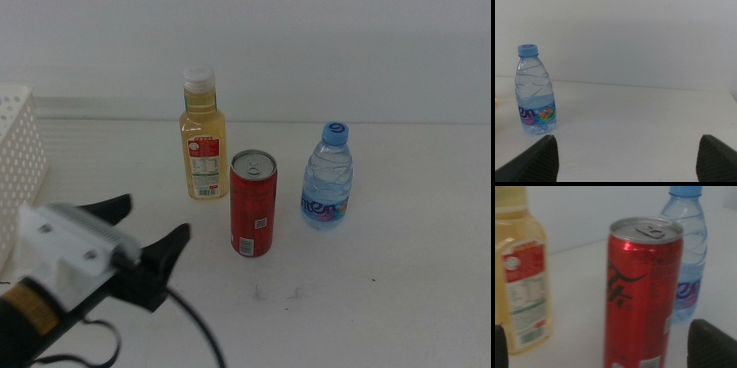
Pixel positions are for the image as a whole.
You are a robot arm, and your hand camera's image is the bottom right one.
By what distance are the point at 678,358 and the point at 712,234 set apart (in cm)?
36.8

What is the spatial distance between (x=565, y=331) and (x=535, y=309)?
0.073 metres

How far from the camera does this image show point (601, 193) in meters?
0.536

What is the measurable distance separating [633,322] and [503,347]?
0.424 feet

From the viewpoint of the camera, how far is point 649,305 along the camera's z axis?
8.67 inches

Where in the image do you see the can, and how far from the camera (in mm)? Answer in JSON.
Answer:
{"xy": [642, 301], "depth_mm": 218}

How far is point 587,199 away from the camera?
0.525 m

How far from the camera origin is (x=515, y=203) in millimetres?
247

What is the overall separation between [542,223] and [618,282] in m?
0.316

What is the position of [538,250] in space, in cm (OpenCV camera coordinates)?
(-7.1, -2.4, 26.7)

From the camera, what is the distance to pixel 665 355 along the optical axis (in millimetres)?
267

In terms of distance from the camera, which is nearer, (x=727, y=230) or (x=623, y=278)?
(x=623, y=278)

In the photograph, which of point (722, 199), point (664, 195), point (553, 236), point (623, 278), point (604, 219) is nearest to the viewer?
point (623, 278)

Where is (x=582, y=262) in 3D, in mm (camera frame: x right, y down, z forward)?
(-57, -25, 505)

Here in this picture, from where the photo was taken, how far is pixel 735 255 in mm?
540

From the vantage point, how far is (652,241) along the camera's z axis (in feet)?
0.662

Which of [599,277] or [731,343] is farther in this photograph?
[599,277]

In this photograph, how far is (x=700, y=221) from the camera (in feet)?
1.039
